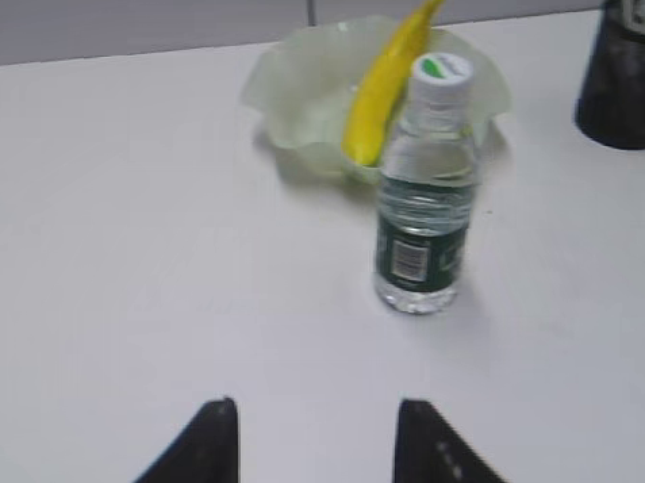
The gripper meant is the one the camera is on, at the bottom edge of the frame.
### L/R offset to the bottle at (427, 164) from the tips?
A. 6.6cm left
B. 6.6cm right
B. 6.6cm right

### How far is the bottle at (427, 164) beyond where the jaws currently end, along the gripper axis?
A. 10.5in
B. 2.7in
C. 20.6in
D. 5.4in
A. 10.5in

